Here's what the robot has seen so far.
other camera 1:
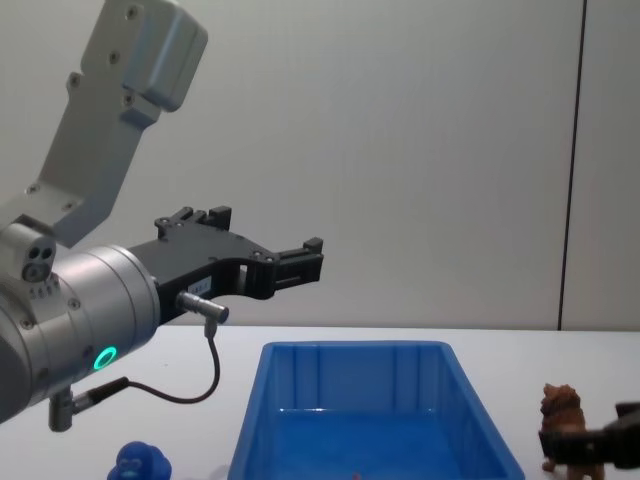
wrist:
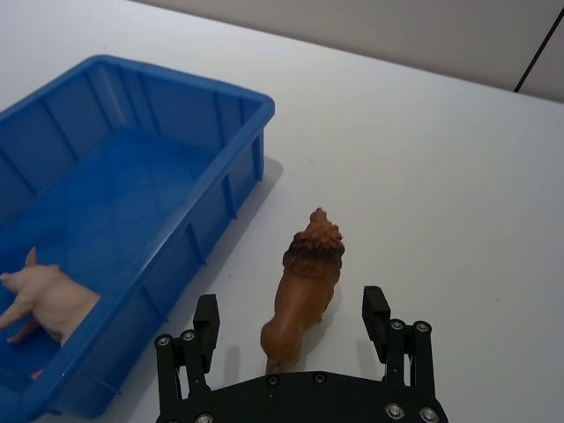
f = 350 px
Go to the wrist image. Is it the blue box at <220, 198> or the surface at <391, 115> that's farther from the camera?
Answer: The surface at <391, 115>
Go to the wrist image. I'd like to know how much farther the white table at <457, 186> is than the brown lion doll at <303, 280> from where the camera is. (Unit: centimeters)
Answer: 12.2 cm
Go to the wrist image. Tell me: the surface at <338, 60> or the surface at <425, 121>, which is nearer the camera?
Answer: The surface at <425, 121>
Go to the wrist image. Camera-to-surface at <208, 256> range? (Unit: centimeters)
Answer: 25.6 cm
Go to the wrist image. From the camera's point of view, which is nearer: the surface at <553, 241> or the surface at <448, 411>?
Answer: The surface at <448, 411>
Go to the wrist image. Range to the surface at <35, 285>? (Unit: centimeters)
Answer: 20.6 cm
